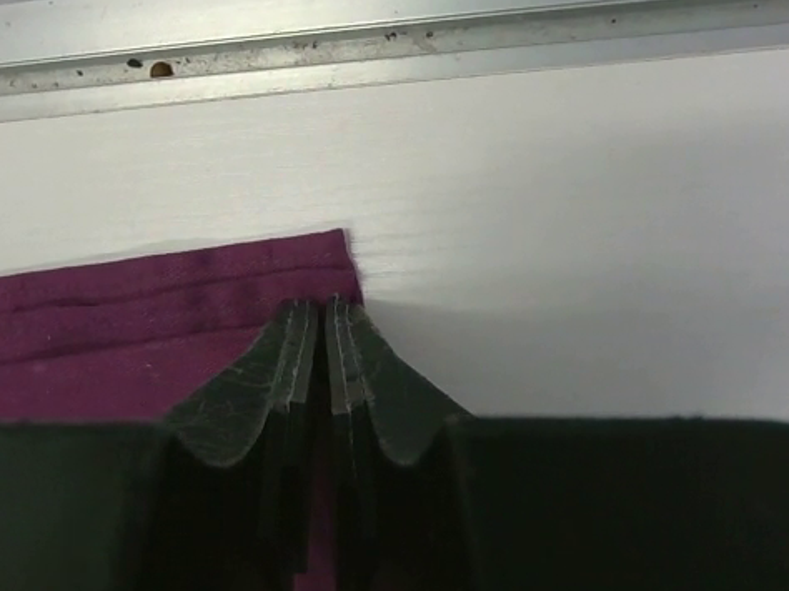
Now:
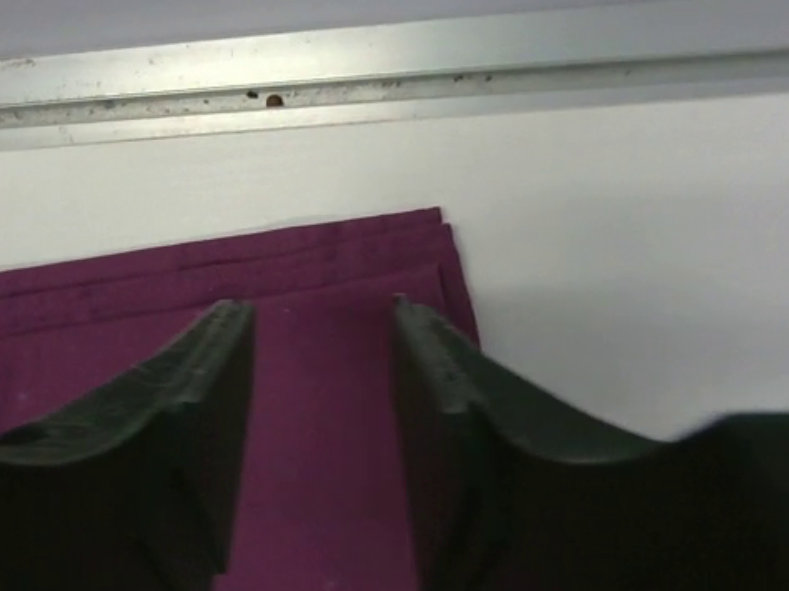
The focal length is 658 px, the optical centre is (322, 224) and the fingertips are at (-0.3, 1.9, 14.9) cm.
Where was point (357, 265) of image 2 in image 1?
[232, 309]
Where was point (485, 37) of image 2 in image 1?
out of view
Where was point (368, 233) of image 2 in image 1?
[249, 265]
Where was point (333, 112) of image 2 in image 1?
[230, 82]
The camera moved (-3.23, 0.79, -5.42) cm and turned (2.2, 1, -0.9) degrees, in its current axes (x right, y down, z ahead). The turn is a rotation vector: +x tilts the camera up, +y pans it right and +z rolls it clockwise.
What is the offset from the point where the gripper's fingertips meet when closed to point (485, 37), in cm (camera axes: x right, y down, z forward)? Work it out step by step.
Same point in image 1: out of view, so can't triangulate
Estimated depth ≈ 23.1 cm
Right of the camera = (x - centre x) · depth / focal length = (485 - 322) · 23.1 / 658 = 5.7 cm
Down from the camera = (y - centre y) · depth / focal length = (37 - 224) · 23.1 / 658 = -6.6 cm
Offset = (right, down, depth) - fingertips = (5.7, -6.6, 23.1) - (-0.3, 1.9, 14.9) = (6.0, -8.5, 8.2) cm
Would the fingertips close on that exact spot? no
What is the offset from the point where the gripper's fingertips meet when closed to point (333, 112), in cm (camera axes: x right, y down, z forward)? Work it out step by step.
Same point in image 1: (230, 82)
Lens distortion: small
Without the rotation = (230, 82) rotated by (-2.2, -1, 0.9) degrees = (221, 106)
Shift in x = 221 - 333 = -112 px
Pixels from centre = 221 - 322 = -101 px
Depth = (focal length · move right - pixels from centre · move ahead) / shift = (658 · (-3.23) - (-101) · (-5.42)) / (-112) = (-2125.34 - 547.42) / (-112) = -2672.76 / (-112) = 23.9 cm
Right of the camera = (x - centre x) · depth / focal length = (333 - 322) · 23.9 / 658 = 0.4 cm
Down from the camera = (y - centre y) · depth / focal length = (112 - 224) · 23.9 / 658 = -4.1 cm
Offset = (right, down, depth) - fingertips = (0.4, -4.1, 23.9) - (-0.3, 1.9, 14.9) = (0.7, -6.0, 9.0) cm
Would the fingertips close on that exact spot? no
